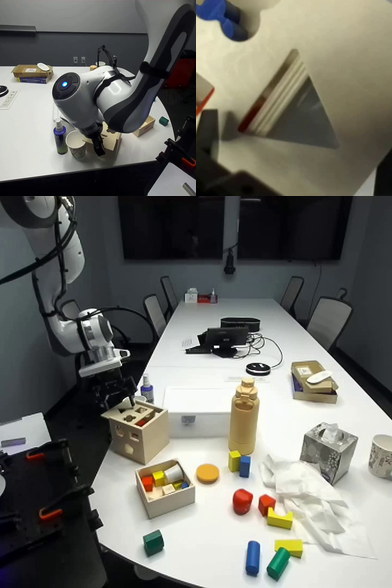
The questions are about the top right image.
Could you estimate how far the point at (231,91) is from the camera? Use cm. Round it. ~16 cm.
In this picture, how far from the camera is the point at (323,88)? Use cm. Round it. ~16 cm.
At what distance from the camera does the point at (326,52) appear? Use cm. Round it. ~16 cm.
